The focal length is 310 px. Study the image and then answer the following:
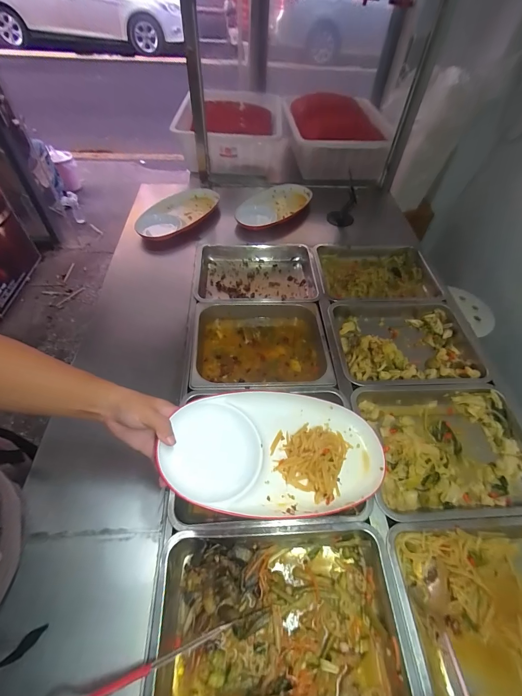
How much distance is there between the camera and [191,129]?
1123mm

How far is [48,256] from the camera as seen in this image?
2.12 m

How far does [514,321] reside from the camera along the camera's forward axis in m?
1.68

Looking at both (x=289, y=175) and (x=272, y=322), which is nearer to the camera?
(x=272, y=322)

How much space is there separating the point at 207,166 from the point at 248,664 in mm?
1374

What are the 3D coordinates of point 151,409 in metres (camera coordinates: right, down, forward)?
(-0.148, 0.082, 0.422)

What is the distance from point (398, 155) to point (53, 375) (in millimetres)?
1361

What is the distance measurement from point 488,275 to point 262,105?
54.15 inches

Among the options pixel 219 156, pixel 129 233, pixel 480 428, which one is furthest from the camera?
pixel 219 156

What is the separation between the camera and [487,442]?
2.173ft

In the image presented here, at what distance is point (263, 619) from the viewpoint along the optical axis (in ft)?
1.55

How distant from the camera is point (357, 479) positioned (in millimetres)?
491

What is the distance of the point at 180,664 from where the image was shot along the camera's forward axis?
442 mm

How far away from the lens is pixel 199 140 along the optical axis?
1131 millimetres

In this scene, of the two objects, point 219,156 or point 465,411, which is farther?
point 219,156

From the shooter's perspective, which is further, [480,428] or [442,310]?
[442,310]

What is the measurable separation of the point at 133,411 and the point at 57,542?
27.0 cm

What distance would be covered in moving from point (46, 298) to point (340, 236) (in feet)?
5.79

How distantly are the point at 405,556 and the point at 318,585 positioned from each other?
14.7cm

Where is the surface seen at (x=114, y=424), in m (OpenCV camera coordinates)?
(-0.203, 0.106, 0.434)

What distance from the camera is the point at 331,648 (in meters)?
0.45

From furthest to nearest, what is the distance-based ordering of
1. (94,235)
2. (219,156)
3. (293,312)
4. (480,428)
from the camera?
1. (94,235)
2. (219,156)
3. (293,312)
4. (480,428)

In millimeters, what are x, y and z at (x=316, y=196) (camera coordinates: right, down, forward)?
(203, -557, 1153)
